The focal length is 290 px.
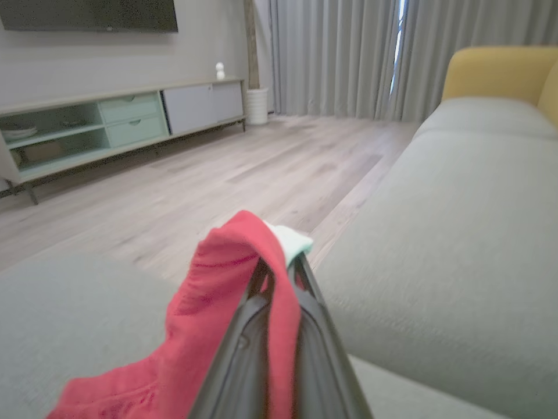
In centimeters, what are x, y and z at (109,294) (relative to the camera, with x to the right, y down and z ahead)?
(-21.8, 10.9, 35.8)

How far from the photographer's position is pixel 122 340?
0.28 meters

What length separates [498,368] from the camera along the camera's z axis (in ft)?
0.95

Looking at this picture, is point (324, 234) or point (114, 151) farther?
point (114, 151)

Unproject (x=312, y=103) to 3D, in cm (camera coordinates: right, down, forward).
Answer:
(40.7, -128.5, 358.9)

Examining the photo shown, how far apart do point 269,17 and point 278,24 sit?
0.14 meters

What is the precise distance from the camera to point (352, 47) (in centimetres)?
314.6

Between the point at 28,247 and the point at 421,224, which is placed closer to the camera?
the point at 421,224

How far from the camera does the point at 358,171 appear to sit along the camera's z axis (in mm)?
1796

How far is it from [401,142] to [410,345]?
229.6 cm

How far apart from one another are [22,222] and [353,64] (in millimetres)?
3203

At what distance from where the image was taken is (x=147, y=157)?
229.6cm

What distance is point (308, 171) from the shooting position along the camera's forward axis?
6.045ft

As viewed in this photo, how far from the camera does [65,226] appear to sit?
133.3 centimetres

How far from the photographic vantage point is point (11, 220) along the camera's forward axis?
1.42 metres

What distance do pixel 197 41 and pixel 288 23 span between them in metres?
1.25

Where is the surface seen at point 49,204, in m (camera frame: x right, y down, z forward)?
(-1.283, -0.029, 1.582)

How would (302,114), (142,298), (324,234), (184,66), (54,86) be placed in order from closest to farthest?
(142,298), (324,234), (54,86), (184,66), (302,114)

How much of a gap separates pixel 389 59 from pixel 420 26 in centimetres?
37.0

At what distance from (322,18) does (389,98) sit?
1.12m

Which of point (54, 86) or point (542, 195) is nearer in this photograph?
point (542, 195)

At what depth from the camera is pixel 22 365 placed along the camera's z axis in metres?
0.26

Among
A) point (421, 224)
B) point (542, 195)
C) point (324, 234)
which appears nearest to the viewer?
point (421, 224)
